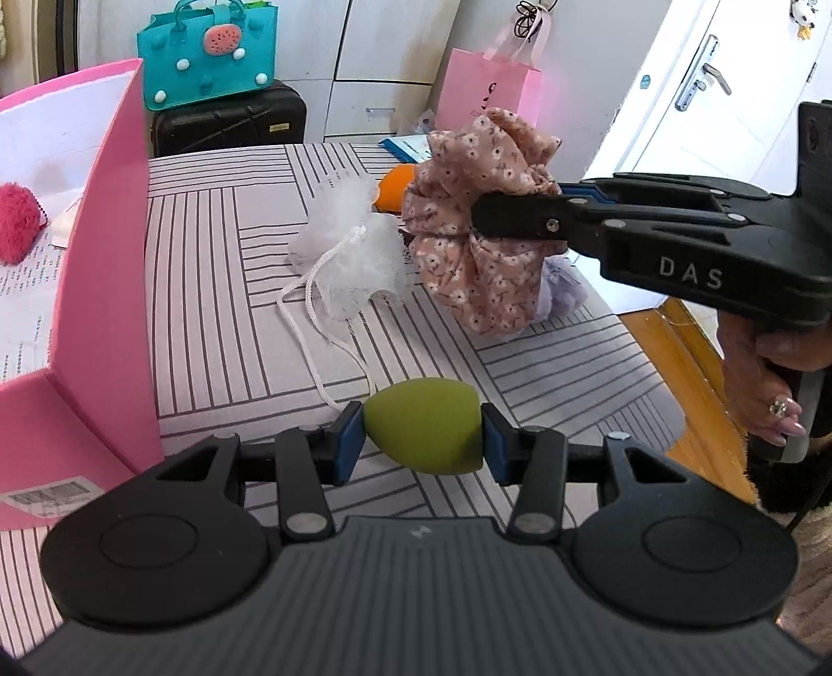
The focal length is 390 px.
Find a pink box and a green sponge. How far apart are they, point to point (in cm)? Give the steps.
Pink box: pixel (105, 355), depth ~ 9.5 cm
Green sponge: pixel (426, 423), depth ~ 13.7 cm
Difference in the image plane ~ 10.8 cm
Depth difference = 13.7 - 9.5 = 4.2 cm
Distance = sqrt(difference in the image plane**2 + depth difference**2) = sqrt(10.8**2 + 4.2**2) = 11.6 cm
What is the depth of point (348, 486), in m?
0.17
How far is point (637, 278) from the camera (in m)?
0.11
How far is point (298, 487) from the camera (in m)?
0.07
